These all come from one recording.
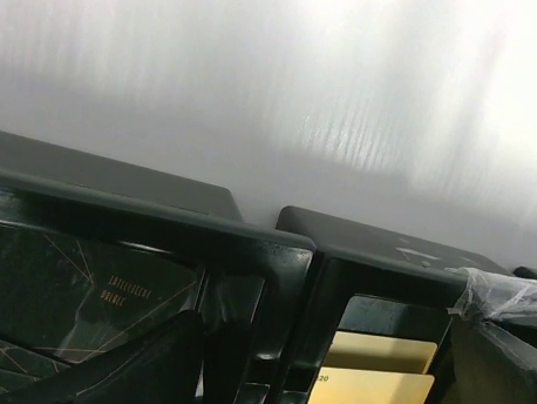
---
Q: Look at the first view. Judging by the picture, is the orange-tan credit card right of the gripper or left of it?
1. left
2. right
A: 2
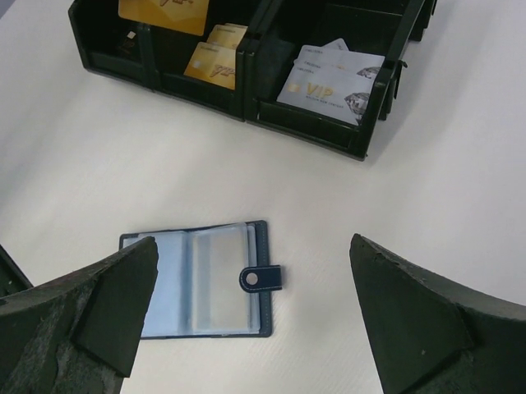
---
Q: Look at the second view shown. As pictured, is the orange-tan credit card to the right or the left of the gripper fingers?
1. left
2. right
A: 1
